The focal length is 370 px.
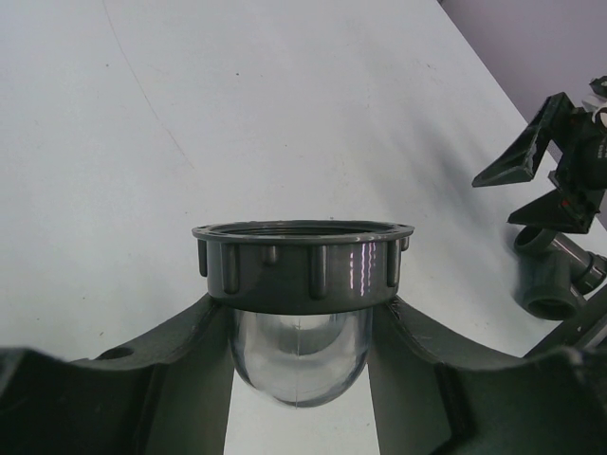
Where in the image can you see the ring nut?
(303,261)

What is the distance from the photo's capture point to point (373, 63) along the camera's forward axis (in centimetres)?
59.5

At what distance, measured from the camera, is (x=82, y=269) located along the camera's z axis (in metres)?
0.31

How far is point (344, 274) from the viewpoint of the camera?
0.10 meters

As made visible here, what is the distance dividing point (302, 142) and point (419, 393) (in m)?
0.41

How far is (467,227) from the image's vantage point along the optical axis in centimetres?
51.3

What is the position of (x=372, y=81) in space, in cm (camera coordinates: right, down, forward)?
(10.2, -23.2, 57.3)

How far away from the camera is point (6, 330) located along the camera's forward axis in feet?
0.90

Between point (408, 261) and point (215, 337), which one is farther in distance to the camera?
point (408, 261)

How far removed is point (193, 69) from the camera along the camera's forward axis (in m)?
0.45

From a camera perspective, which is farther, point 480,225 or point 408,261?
point 480,225

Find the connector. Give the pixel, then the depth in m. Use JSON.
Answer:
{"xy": [299, 374], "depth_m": 0.111}

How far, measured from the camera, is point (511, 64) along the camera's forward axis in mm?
762

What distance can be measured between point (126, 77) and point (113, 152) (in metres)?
0.10

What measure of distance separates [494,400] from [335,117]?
0.49 m

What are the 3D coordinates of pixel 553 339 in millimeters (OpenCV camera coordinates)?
(327, 145, 486)

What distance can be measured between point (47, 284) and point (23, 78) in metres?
0.22

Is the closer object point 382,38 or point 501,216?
point 501,216

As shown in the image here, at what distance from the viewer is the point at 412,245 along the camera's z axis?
459 millimetres
